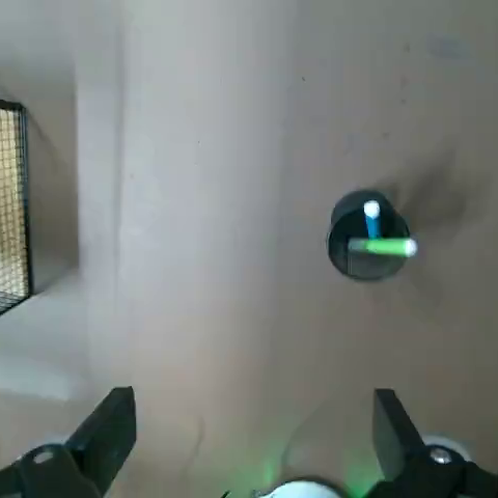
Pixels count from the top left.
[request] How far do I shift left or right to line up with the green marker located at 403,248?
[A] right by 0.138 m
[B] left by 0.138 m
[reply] [A]
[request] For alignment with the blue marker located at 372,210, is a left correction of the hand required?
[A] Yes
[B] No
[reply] [B]
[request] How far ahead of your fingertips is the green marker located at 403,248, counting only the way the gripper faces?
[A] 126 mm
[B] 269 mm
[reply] [B]
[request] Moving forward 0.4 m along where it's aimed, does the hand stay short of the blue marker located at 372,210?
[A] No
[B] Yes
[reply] [A]
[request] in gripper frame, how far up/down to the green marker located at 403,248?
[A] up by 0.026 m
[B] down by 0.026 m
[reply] [A]
